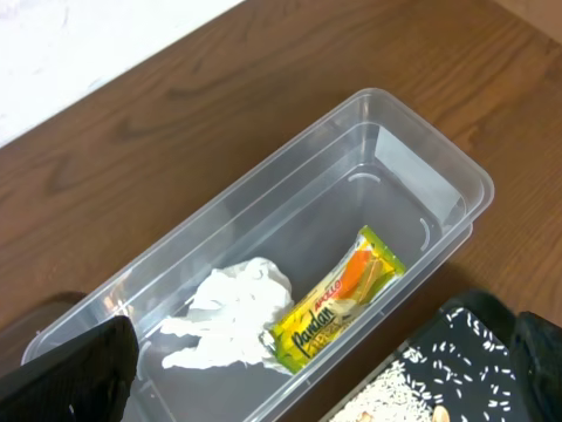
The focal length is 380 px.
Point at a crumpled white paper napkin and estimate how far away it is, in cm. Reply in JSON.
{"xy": [232, 311], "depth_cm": 31.6}
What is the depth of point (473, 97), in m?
0.421
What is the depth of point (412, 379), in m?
0.310
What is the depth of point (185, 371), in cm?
32.3
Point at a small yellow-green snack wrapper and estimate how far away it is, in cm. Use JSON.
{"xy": [337, 292], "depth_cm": 32.5}
